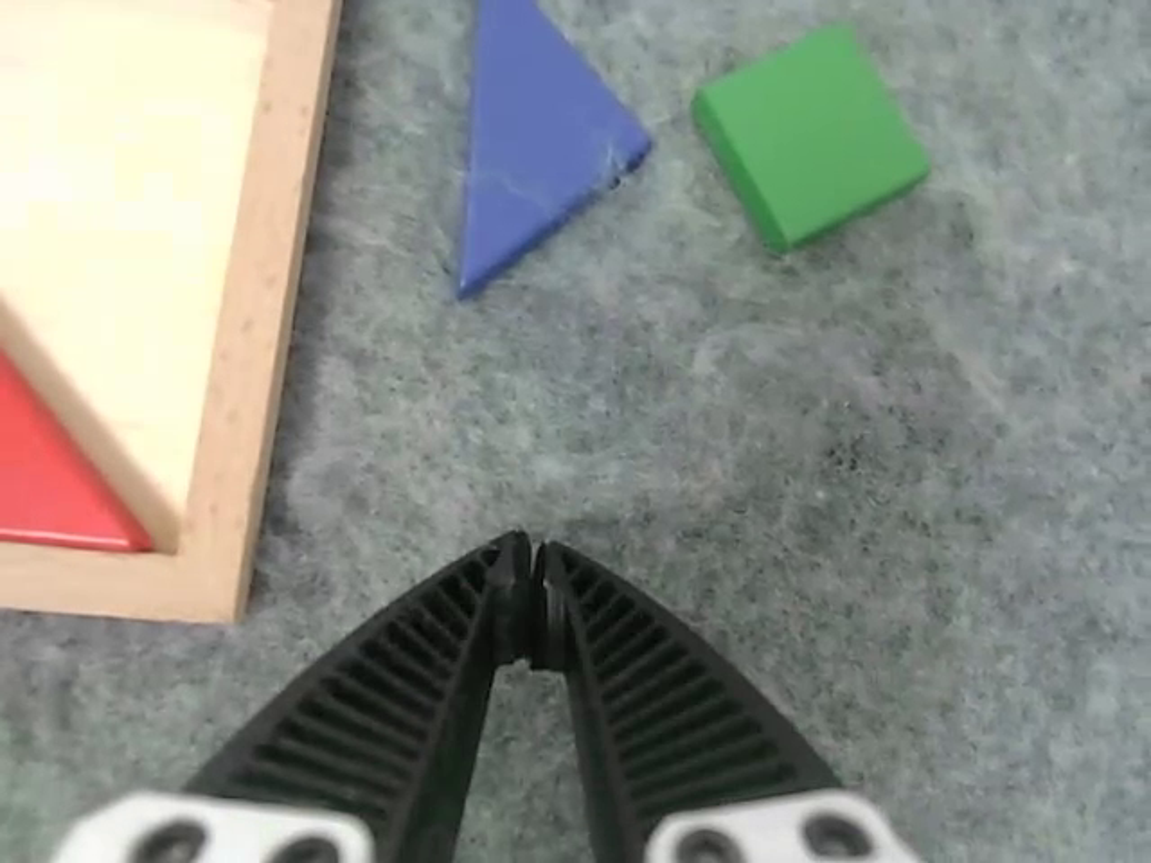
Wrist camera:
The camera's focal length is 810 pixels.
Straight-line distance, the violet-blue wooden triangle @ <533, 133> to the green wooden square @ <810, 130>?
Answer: The distance from the violet-blue wooden triangle @ <533, 133> to the green wooden square @ <810, 130> is 5.6 centimetres.
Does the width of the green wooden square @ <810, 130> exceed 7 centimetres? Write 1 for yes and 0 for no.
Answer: 0
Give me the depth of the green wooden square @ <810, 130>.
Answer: Relative to the camera, the green wooden square @ <810, 130> sits at a depth of 16.5 centimetres.
